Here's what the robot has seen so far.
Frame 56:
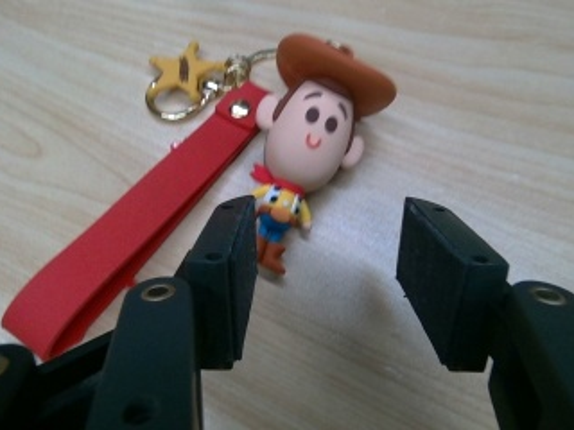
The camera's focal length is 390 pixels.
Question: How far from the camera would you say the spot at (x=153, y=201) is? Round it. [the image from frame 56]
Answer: around 12 cm

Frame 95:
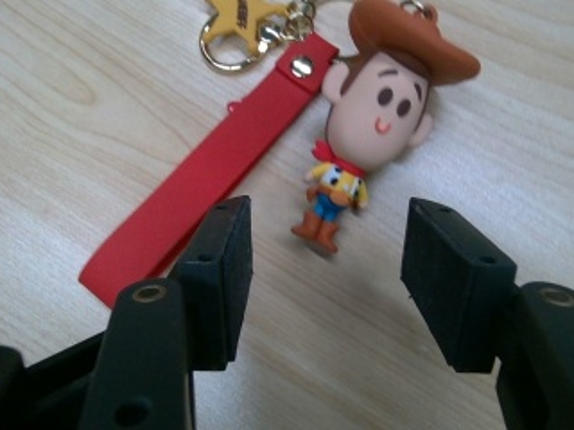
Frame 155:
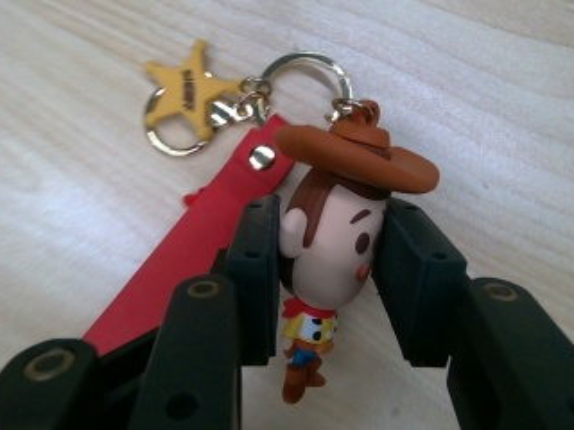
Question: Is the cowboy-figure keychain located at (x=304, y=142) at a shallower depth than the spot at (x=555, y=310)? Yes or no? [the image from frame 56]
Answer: no

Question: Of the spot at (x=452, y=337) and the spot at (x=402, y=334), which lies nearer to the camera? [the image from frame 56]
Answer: the spot at (x=452, y=337)

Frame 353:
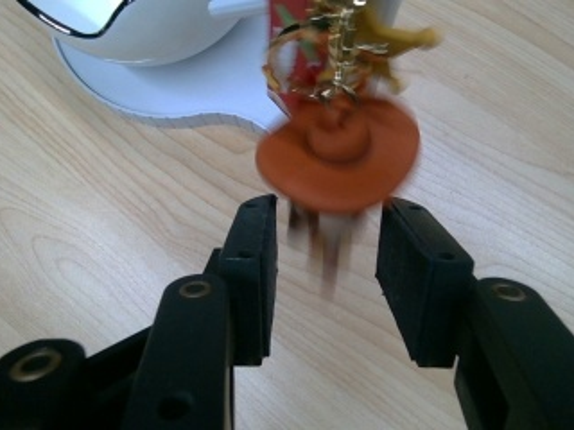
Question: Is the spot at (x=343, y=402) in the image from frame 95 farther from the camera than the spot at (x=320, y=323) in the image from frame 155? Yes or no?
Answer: yes

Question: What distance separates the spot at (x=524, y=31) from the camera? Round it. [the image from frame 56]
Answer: around 16 cm

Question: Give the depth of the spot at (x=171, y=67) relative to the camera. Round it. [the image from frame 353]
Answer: around 24 cm

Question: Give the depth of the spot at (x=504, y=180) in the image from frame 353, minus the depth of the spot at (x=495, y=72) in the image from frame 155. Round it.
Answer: 10 cm

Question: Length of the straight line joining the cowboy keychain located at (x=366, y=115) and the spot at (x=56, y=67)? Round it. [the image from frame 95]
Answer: around 11 cm

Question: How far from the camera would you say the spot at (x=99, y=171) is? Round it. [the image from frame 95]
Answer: around 13 cm

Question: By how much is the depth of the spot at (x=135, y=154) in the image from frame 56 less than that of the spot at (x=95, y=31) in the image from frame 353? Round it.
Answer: 4 cm

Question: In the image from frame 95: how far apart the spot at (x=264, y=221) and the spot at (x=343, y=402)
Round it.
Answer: around 6 cm

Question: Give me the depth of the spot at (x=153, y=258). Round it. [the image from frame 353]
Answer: around 23 cm

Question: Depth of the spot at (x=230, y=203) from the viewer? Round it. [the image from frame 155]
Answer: around 12 cm

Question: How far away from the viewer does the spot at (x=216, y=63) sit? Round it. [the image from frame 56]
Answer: around 15 cm

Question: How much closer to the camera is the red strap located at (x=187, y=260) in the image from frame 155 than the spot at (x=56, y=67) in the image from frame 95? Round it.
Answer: 2 cm

